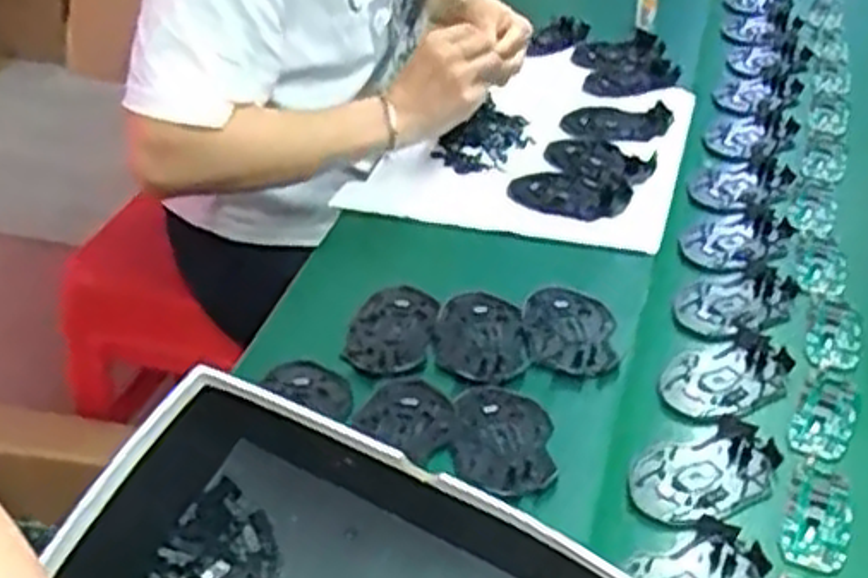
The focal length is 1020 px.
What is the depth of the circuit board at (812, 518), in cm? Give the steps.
Edges: (831, 471), (810, 571)
Physical span ≈ 7.2 cm
Span in the image = √((831 − 810)² + (571 − 471)²) = 102 px
Depth = focal length × physical span ÷ span in the image = 1020 × 7.2 ÷ 102 = 72.0 cm
